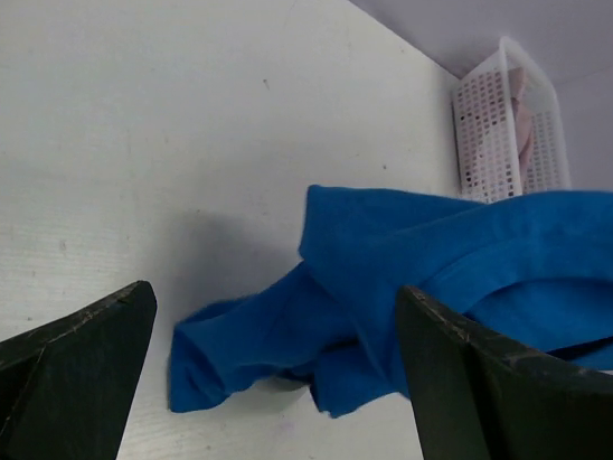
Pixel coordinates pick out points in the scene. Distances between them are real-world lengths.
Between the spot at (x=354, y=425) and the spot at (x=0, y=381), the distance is 449 mm.
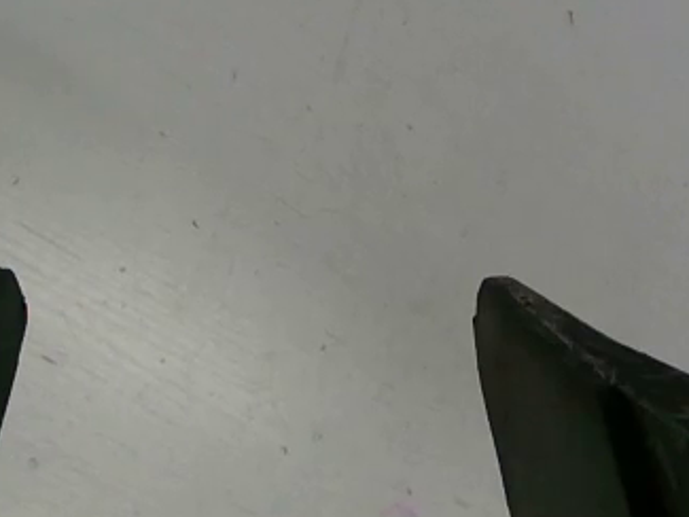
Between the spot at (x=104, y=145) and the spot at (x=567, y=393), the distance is 320 mm.
